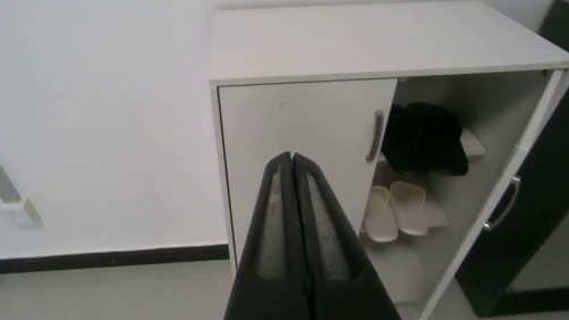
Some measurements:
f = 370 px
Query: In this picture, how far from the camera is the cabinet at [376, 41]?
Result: roughly 60.6 cm
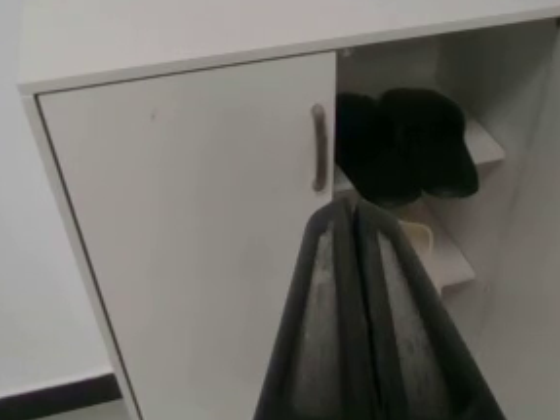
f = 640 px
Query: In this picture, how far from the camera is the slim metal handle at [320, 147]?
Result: roughly 61.8 cm
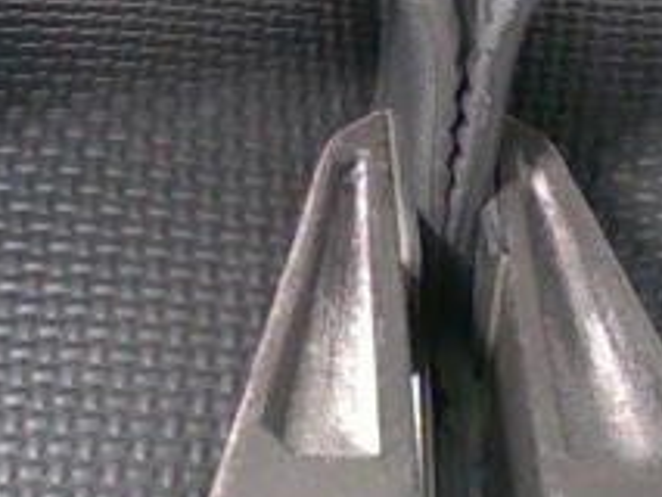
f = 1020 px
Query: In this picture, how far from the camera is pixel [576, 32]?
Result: roughly 16.8 cm
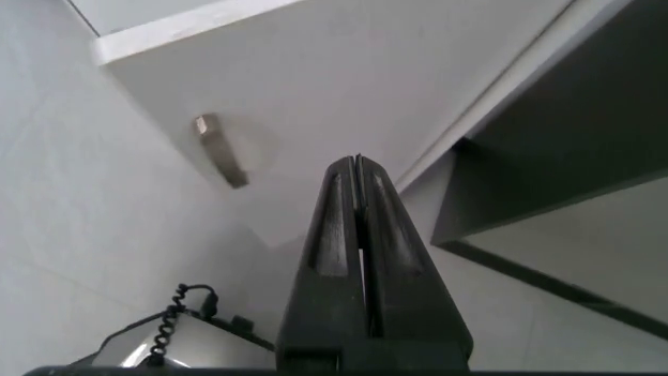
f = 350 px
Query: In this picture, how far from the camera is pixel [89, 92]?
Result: roughly 101.8 cm
